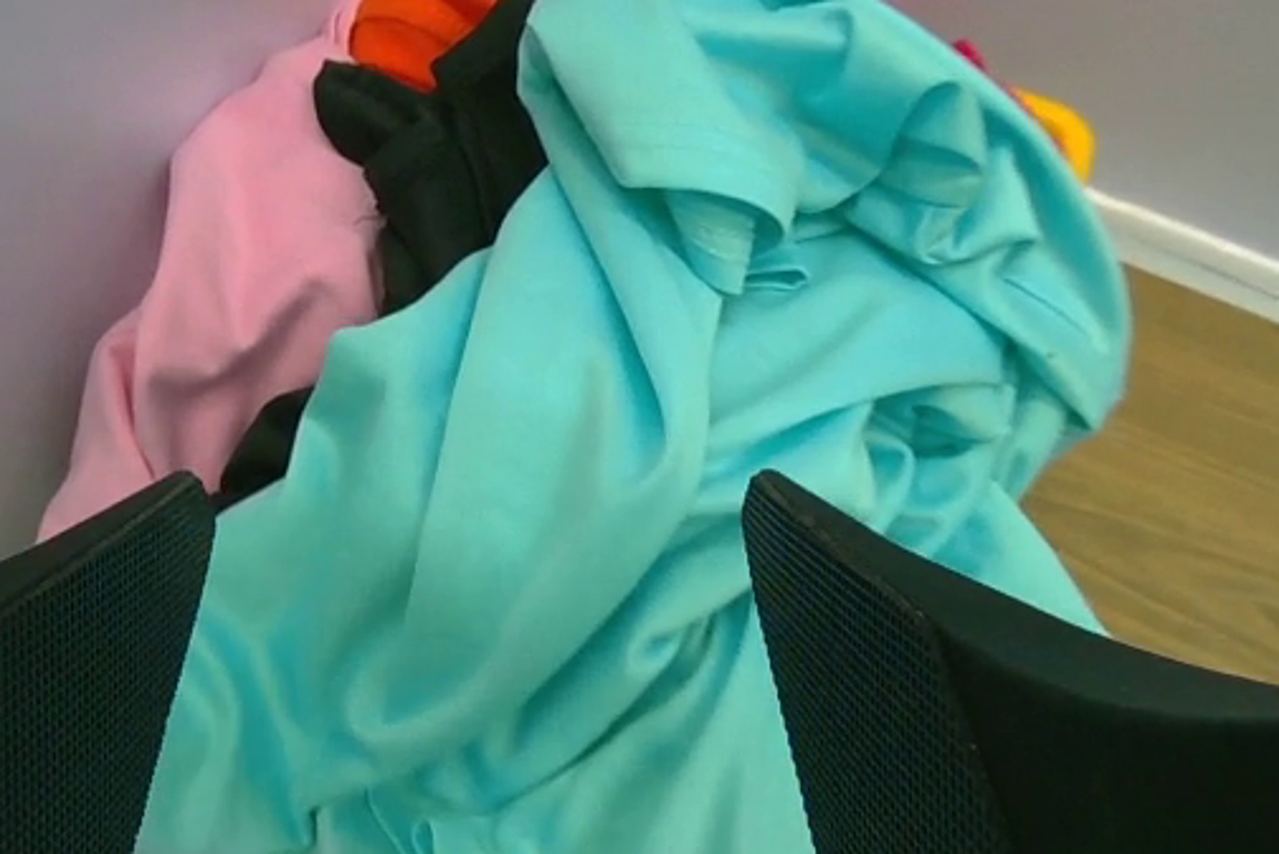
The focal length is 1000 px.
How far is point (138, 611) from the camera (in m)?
0.123
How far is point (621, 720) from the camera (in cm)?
23.4
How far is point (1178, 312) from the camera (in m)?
0.421
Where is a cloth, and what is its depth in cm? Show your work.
Position in the image: (267, 269)
Endpoints: (166, 221), (372, 305)
Span in pixels = √((372 − 166)² + (305 − 221)²) = 222 px
Actual span ≈ 6.4 cm
Distance = focal length × actual span / span in pixels = 1000 × 6.4 / 222 = 28.8 cm
